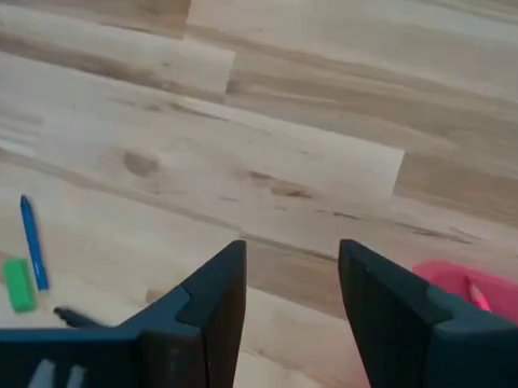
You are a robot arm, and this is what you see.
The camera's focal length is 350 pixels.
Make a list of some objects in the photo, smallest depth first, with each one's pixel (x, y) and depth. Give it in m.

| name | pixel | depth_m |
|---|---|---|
| black marker | [70, 317] | 0.308 |
| blue pen | [26, 209] | 0.321 |
| green eraser | [15, 271] | 0.322 |

